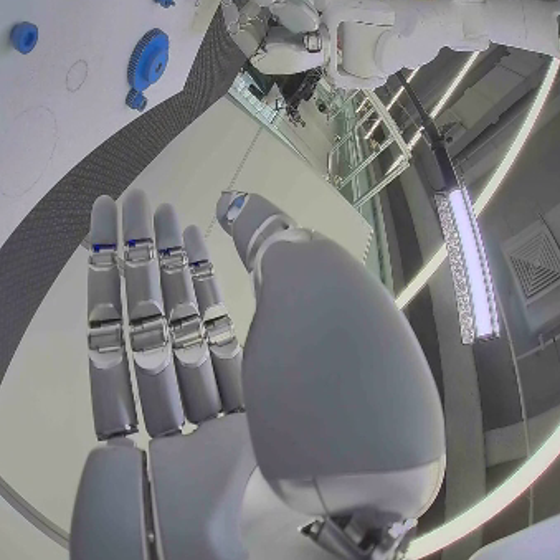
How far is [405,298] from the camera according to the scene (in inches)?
60.31

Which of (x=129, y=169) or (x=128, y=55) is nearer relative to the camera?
(x=128, y=55)

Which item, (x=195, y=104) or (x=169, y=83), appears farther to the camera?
(x=195, y=104)

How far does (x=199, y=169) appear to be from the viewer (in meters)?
1.119

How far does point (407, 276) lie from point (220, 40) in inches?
101.49

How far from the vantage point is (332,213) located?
1343 mm

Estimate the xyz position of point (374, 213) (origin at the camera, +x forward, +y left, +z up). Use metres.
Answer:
(3.000, -1.348, 0.748)

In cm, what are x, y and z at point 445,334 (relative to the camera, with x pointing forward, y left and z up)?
(182.7, -160.7, -42.0)

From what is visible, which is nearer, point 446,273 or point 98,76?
point 98,76

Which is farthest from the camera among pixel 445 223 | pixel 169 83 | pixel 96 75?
pixel 445 223

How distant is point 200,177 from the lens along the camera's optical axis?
3.710 feet

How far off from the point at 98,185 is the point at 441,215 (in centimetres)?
82.6

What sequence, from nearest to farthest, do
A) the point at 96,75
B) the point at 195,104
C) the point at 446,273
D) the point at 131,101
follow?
the point at 96,75 < the point at 131,101 < the point at 195,104 < the point at 446,273

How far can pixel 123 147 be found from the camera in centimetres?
26.3

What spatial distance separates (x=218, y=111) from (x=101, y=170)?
109.6 cm

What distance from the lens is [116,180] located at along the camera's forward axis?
0.299m

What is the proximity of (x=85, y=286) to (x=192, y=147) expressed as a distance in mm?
778

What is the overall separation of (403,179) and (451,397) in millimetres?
2475

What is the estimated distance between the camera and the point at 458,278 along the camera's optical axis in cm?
52.7

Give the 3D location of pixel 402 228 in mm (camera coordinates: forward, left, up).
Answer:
(2692, -1615, 534)

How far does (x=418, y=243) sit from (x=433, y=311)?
71.9 cm

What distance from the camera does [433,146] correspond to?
1.971 ft

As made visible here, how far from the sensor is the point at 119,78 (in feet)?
0.522
